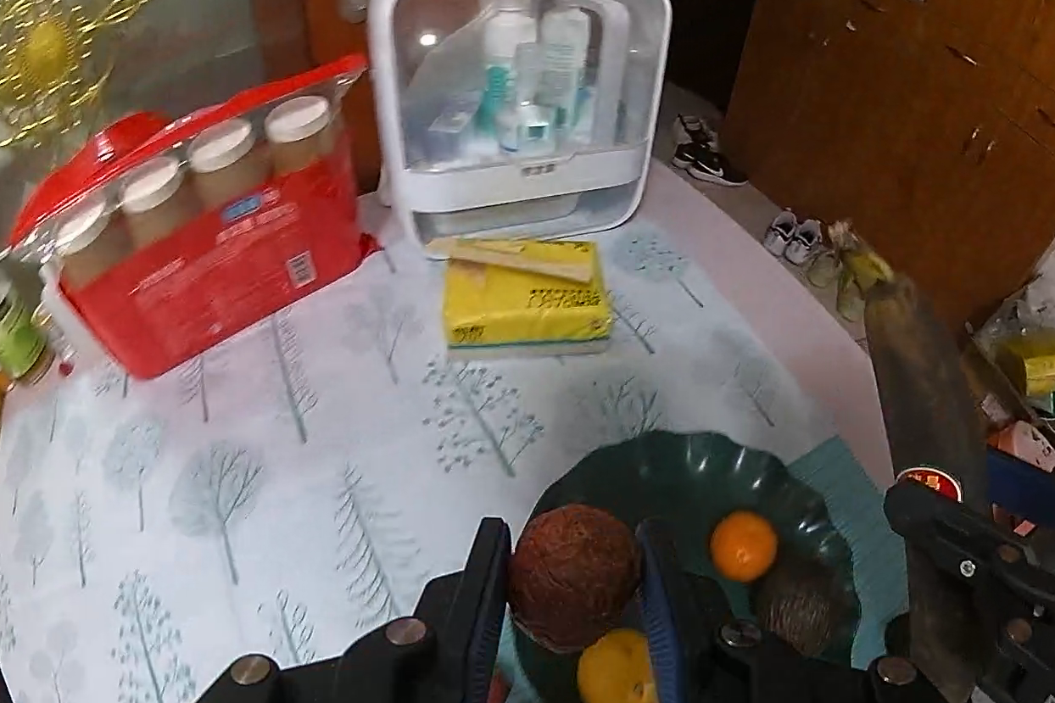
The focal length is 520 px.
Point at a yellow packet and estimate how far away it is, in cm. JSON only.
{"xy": [527, 304], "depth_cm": 39.8}
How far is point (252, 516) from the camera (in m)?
0.33
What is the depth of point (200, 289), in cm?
36.2
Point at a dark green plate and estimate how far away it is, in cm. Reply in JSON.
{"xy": [789, 482], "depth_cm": 35.6}
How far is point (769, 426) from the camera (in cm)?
41.4
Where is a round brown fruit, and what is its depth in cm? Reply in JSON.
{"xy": [572, 580], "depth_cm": 9.5}
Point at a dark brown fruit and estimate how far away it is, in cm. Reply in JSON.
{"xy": [799, 603], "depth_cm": 27.3}
